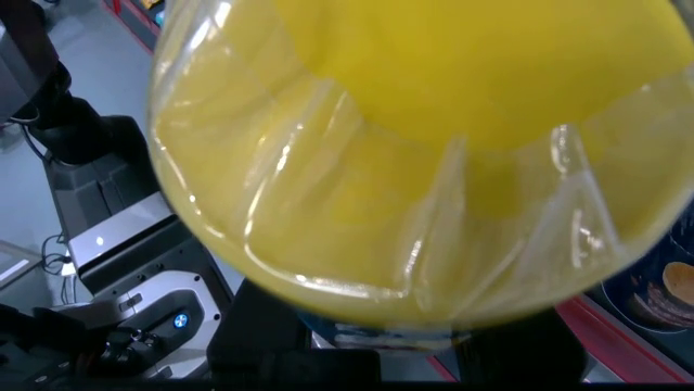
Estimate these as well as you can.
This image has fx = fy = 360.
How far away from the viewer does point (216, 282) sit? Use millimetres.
About 467 millimetres

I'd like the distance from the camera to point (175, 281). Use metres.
About 0.466 metres

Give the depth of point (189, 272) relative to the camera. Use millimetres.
About 479 millimetres

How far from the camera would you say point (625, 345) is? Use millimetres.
About 264 millimetres

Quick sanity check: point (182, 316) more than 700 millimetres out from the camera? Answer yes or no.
No

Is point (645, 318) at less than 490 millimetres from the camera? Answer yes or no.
Yes

